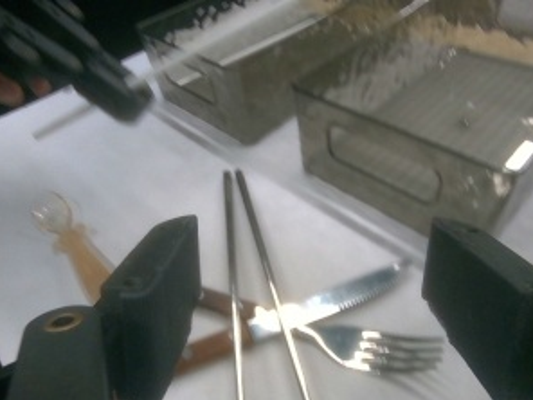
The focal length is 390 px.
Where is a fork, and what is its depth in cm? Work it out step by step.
Pixel: (373, 352)
Edges: (316, 344), (441, 360)
Size in the image = sqrt((441 - 316)^2 + (360 - 344)^2) = 126 px
Physical size ≈ 6.7 cm
Distance = focal length * physical size / size in the image = 390 * 6.7 / 126 = 20.7 cm
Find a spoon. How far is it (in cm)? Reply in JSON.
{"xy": [53, 213], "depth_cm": 32.0}
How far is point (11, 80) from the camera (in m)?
0.209
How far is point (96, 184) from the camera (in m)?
0.342
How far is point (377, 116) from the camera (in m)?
0.360
